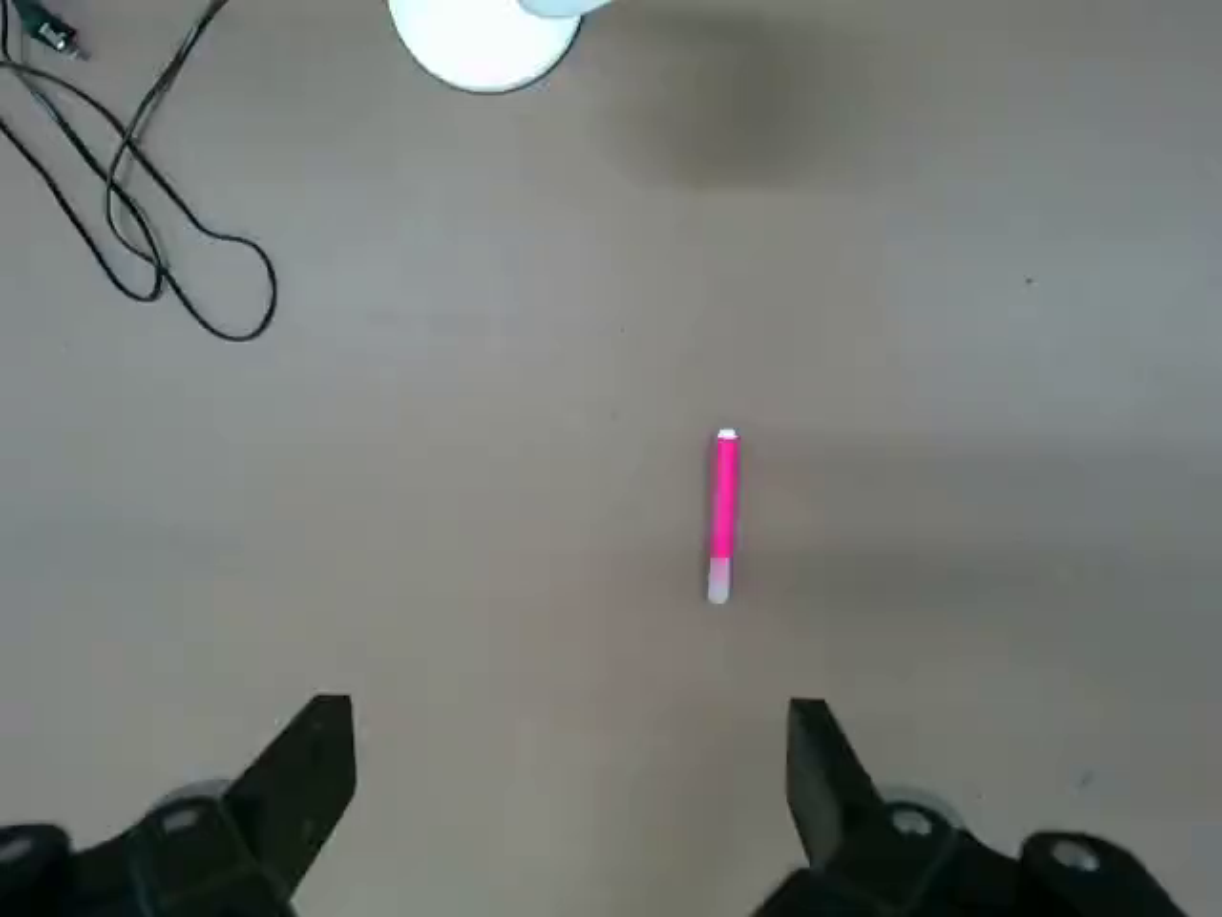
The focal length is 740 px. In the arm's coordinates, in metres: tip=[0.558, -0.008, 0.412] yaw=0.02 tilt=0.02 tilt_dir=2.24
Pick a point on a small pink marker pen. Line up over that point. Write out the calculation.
Small pink marker pen: at (728, 438)
Spot straight below the gripper: (619, 476)
Error right in the picture ≈ 0.080 m
Error up in the picture ≈ 0.030 m
Picture right, in the arm's axes = (cos(yaw), sin(yaw)) = (cos(0.02), sin(0.02)) = (1.000, 0.020)
Picture up, in the arm's axes = (-sin(yaw), cos(yaw)) = (-0.020, 1.000)
Move = error right × picture right + error up × picture up = 0.080 × (1.000, 0.020) + 0.030 × (-0.020, 1.000) = (0.079, 0.032) m
Target = tip + move = (0.558, -0.008) + (0.079, 0.032) = (0.637, 0.024) m
Distance to move = √(0.079² + 0.032²) = 0.085 m
Lined up already (within 0.02 m)? 0.085 ≥ 0.02, so no
